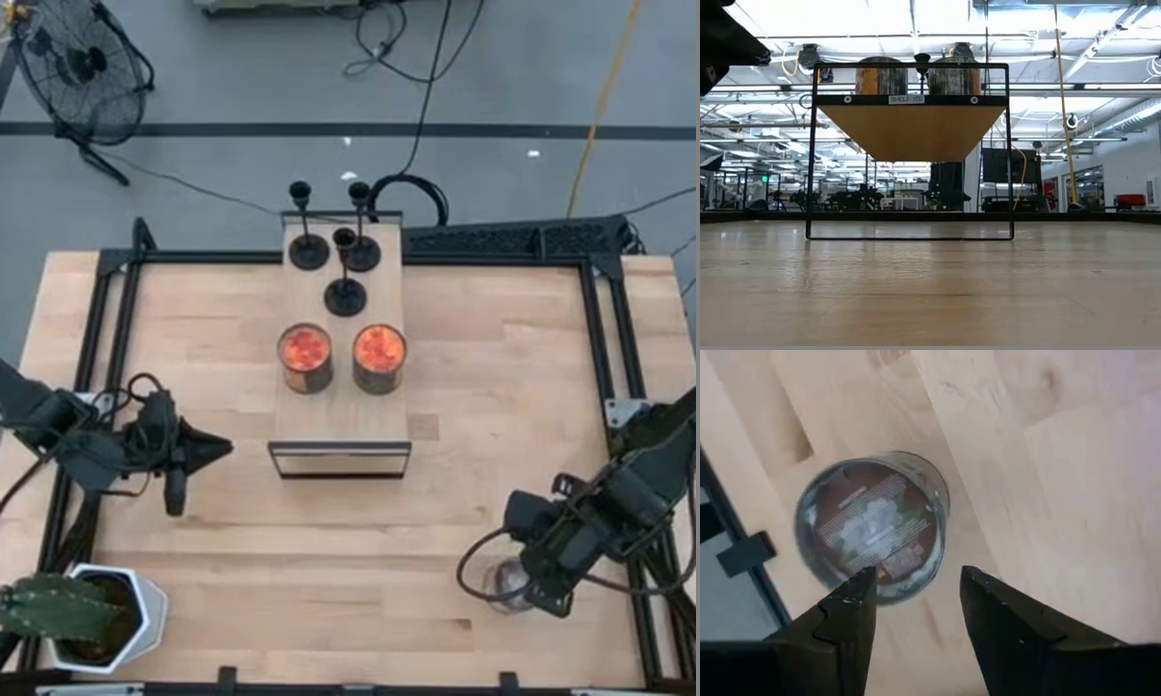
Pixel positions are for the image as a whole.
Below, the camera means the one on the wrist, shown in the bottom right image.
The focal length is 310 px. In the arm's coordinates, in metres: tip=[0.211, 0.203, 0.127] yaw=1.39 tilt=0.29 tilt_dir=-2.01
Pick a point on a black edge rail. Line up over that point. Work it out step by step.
Black edge rail: at (704, 475)
Going straight down, the gripper lands at: (936, 533)
Offset right in the image ≈ -0.222 m
Offset up in the image ≈ 0.010 m
Image right, in the arm's axes = (cos(yaw), sin(yaw)) = (cos(1.39), sin(1.39)) = (0.180, 0.984)
Image up, in the arm's axes = (-sin(yaw), cos(yaw)) = (-0.984, 0.180)
Move = offset right × image right + offset up × image up = -0.222 × (0.180, 0.984) + 0.010 × (-0.984, 0.180) = (-0.050, -0.217) m
Goal = tip + move = (0.211, 0.203) + (-0.050, -0.217) = (0.161, -0.014) m
Length of the move = √((-0.050)² + (-0.217)²) = 0.223 m
Lined up to begin with (within 0.02 m)? 0.223 ≥ 0.02, so no
